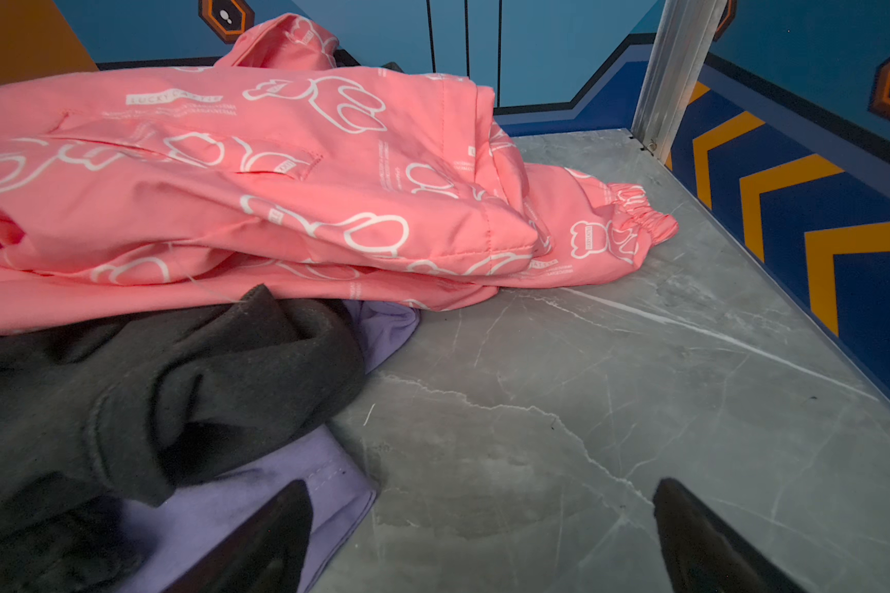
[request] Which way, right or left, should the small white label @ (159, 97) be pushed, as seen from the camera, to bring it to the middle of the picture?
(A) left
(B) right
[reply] (B)
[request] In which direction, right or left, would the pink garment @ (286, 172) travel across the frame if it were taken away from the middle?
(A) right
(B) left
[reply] (B)
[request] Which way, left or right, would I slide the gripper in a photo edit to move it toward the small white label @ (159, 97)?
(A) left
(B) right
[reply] (A)
